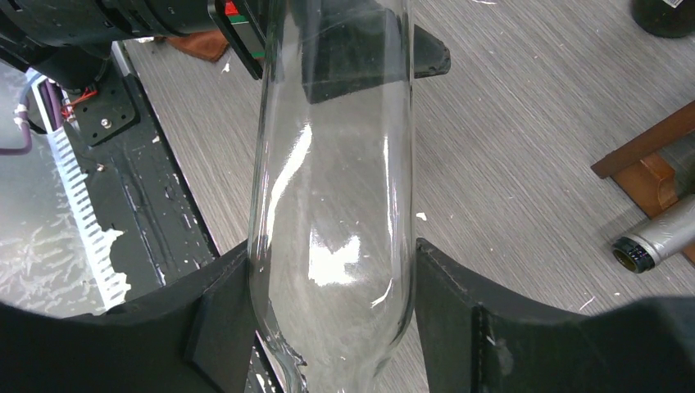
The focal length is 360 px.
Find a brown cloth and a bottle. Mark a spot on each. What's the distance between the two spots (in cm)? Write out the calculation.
Brown cloth: pixel (206, 44), depth ≈ 41.7 cm
Bottle: pixel (331, 241), depth ≈ 10.4 cm
Gap in the image plane ≈ 25.3 cm
Depth gap = 41.7 − 10.4 = 31.3 cm
Straight-line distance = √(gap in the image plane² + depth gap²) = √(25.3² + 31.3²) = 40.2 cm
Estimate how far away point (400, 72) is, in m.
0.12
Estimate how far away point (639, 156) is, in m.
0.26
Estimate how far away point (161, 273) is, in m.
0.36
